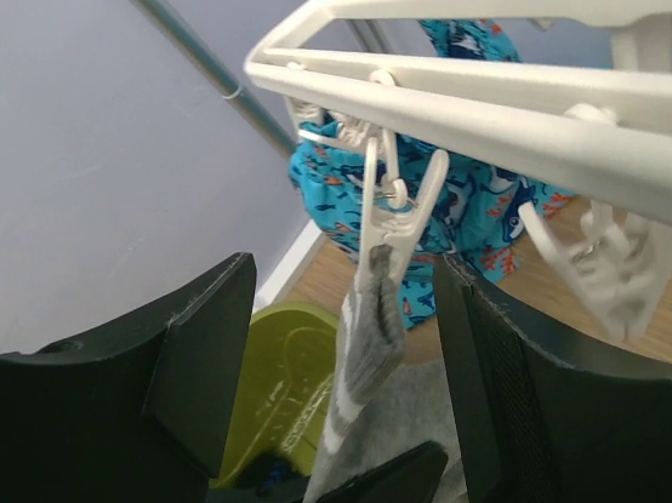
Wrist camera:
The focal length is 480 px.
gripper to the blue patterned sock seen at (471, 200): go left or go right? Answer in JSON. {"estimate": "right"}
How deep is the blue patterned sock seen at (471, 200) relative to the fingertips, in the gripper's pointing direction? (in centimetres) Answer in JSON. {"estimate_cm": 20.0}
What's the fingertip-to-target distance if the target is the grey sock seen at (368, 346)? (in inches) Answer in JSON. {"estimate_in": 1.2}
